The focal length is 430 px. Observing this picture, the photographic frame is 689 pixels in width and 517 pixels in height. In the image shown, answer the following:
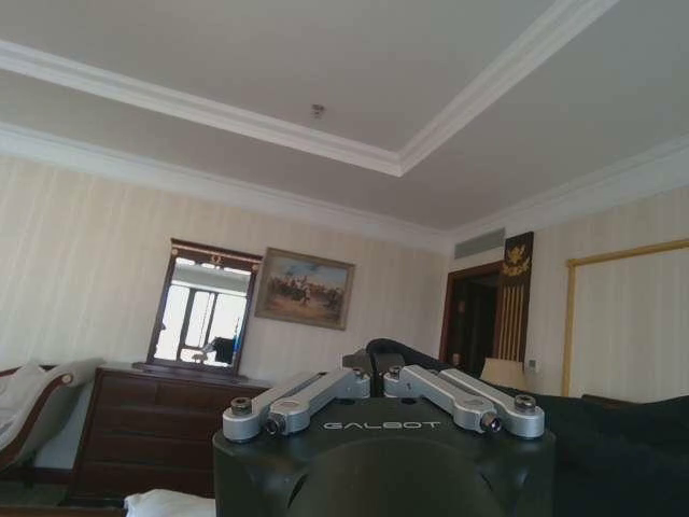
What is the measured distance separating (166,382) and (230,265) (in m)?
1.052

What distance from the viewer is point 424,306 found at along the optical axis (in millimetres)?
4001

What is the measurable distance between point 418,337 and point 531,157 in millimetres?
1998

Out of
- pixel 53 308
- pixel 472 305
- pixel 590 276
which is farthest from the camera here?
pixel 472 305

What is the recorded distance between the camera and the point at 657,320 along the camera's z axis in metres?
2.043

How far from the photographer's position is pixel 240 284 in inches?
137.40

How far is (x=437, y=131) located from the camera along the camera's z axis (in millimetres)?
2496

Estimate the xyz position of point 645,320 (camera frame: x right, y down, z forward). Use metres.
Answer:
(1.498, 0.283, 2.102)

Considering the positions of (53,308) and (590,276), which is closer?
(590,276)

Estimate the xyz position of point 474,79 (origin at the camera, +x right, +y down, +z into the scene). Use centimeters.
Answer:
(62.7, -90.0, 205.7)

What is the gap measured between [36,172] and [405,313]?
3.205 m

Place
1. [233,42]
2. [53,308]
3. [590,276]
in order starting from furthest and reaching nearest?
[53,308] > [590,276] > [233,42]

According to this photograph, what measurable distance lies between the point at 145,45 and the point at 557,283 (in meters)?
2.745

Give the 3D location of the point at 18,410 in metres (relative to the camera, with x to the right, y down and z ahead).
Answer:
(-1.911, 0.861, 2.467)

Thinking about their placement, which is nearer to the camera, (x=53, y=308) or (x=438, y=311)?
(x=53, y=308)

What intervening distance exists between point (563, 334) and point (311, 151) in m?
1.972

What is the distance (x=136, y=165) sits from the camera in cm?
341.3

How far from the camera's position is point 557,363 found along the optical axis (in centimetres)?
257.7

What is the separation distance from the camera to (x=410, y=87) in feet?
7.204

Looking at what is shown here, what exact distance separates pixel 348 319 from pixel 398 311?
1.617 ft

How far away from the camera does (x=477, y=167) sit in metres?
2.717

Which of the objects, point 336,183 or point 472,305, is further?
point 472,305

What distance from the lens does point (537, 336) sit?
278.5cm
